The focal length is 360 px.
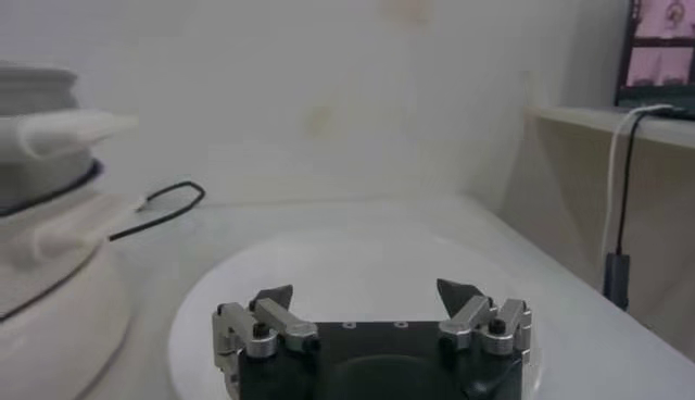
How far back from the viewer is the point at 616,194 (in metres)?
0.520

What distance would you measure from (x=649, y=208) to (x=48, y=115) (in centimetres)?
94.4

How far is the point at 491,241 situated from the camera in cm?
50.0

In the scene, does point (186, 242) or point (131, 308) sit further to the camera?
point (186, 242)

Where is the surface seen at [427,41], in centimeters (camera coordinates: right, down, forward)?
(12.8, -27.3, 59.0)

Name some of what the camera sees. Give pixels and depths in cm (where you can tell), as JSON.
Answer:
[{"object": "black cable", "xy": [162, 221]}, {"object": "bare flat white plate", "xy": [348, 261], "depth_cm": 43.2}, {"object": "steamer", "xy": [43, 219], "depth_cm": 21.6}]

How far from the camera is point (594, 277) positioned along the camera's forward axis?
31.93 inches

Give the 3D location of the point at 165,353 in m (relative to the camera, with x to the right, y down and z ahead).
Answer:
(-0.159, 0.126, 0.305)

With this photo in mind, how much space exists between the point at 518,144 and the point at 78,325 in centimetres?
69.6

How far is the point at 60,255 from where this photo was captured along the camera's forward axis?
21.6 centimetres

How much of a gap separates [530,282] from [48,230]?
436mm

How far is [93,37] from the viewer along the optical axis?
1.697ft

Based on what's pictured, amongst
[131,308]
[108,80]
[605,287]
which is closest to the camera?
[131,308]

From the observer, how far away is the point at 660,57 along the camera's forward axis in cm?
56.9

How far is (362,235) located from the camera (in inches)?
19.76

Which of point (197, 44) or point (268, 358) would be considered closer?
point (268, 358)

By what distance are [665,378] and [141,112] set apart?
69.9 centimetres

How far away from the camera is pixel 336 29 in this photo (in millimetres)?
563
